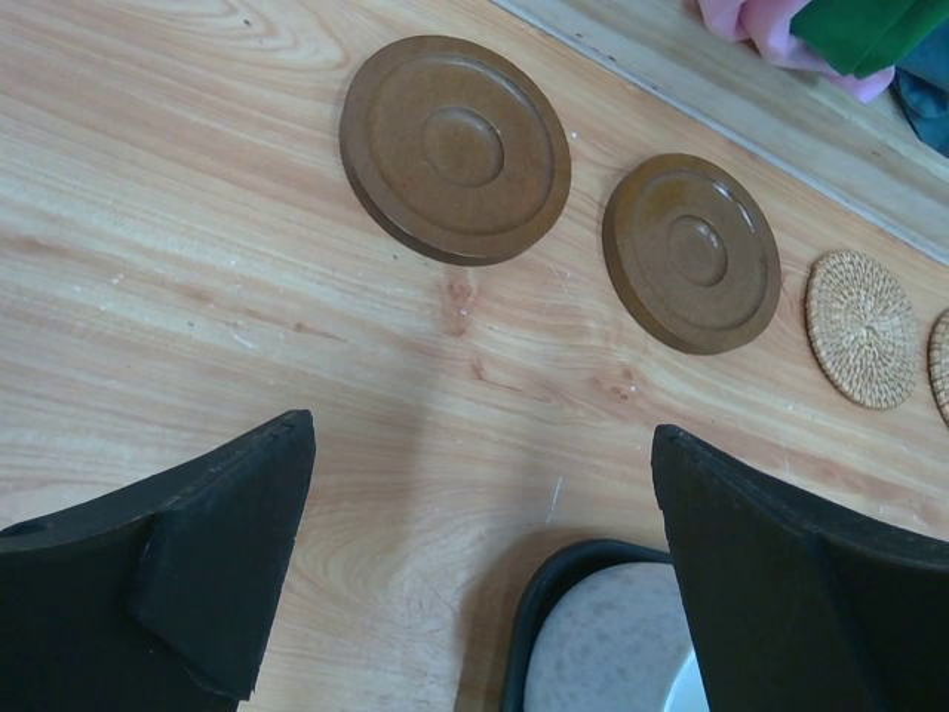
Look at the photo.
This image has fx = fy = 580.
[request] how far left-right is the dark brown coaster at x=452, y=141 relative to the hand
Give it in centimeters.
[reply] 1.7 to the left
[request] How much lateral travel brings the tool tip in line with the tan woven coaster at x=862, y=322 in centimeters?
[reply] 22.7 to the right
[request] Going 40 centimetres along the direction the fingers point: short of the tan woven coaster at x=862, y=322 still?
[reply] No
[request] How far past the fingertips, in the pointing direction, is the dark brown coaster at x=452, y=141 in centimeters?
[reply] 16.5
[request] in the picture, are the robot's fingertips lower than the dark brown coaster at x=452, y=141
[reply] Yes
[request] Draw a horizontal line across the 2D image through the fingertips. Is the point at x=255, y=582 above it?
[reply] No
